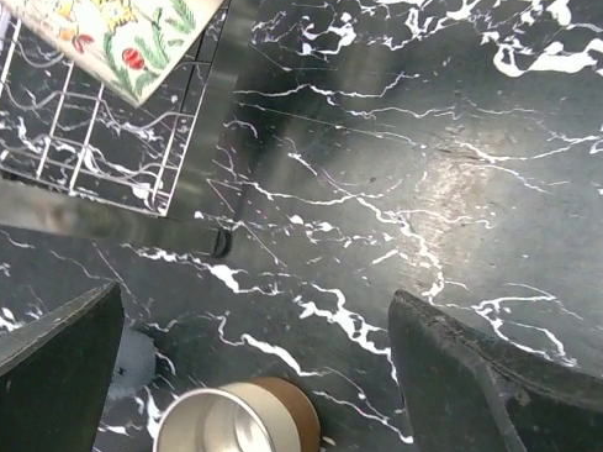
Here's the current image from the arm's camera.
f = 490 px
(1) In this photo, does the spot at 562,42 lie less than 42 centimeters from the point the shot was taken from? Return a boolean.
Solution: True
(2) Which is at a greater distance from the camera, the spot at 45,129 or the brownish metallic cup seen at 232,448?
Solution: spot at 45,129
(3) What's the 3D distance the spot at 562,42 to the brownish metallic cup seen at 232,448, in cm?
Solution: 32.6
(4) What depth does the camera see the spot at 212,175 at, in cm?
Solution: 37.1
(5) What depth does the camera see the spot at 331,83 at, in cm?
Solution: 34.4
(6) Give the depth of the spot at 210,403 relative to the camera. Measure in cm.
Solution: 30.1
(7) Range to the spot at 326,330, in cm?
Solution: 32.0
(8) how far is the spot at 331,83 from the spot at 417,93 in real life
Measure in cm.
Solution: 6.1
